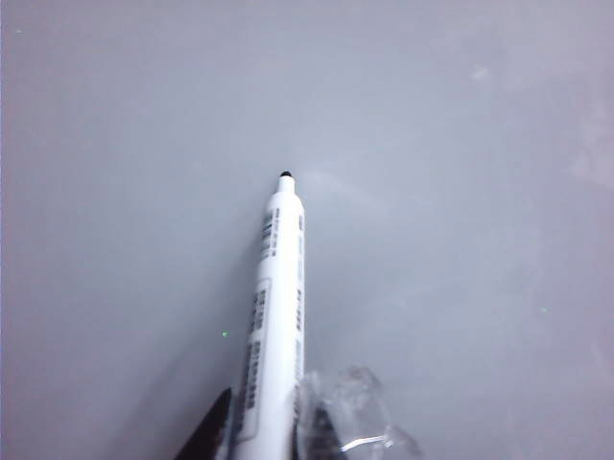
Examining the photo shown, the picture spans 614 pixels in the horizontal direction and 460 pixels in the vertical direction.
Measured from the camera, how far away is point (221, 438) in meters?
0.082

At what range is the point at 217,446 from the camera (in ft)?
0.262
